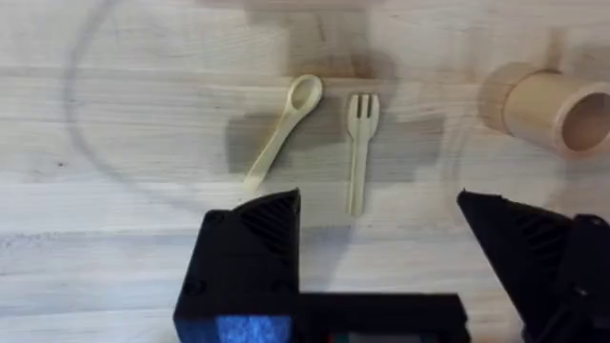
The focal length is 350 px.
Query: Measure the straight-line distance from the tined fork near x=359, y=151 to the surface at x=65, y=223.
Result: I get 0.262 meters.
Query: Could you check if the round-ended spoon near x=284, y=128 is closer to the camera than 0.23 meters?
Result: no
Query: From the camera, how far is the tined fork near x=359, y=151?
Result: Somewhere near 0.305 meters.
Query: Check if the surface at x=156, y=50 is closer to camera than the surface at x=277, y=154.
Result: yes
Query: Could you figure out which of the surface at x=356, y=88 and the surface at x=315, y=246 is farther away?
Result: The surface at x=315, y=246 is more distant.
